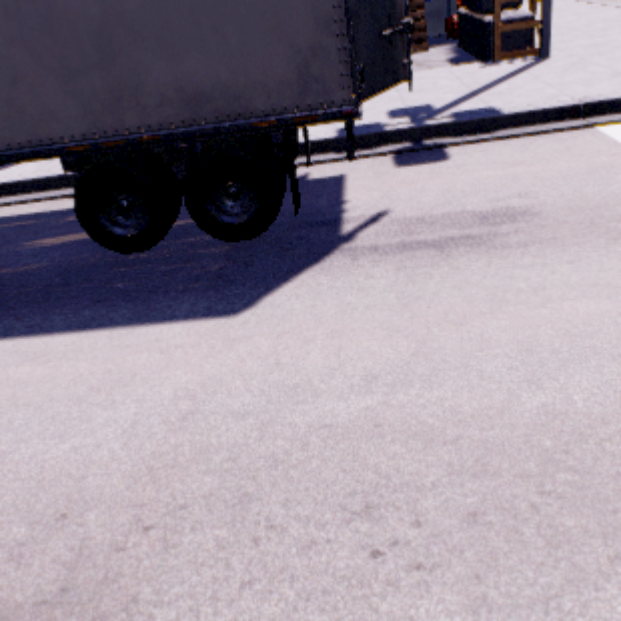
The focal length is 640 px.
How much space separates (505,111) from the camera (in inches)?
390

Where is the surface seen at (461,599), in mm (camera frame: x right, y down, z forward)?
(691, 1327, 2817)

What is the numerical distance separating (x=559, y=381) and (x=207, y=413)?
2.39 metres

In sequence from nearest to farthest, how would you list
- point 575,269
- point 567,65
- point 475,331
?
point 475,331
point 575,269
point 567,65

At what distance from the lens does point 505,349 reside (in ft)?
15.1

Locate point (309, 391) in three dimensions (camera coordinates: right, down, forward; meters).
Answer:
(0.00, 0.59, 4.49)

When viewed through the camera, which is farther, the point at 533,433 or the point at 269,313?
the point at 269,313

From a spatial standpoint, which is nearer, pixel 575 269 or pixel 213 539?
pixel 213 539

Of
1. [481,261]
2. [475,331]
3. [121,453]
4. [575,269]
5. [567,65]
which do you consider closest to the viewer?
[121,453]

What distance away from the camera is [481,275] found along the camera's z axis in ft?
18.8

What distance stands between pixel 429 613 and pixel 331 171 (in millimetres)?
7446

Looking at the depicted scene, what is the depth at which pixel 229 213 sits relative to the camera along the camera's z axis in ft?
24.2

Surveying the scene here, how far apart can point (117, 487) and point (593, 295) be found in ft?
12.7

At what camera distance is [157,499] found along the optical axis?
12.2ft

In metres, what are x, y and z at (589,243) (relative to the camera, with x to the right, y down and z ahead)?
(2.62, -0.60, 5.99)

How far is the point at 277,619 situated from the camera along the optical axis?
9.42 ft

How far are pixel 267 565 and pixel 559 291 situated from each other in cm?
341

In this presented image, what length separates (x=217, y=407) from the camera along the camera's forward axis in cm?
448

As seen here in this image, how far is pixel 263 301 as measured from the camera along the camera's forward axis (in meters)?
5.90

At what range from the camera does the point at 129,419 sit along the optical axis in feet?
14.8

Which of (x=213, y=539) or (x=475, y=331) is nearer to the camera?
(x=213, y=539)

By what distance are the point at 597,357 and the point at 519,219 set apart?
2.75 metres

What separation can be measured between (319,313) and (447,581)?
2.95 meters
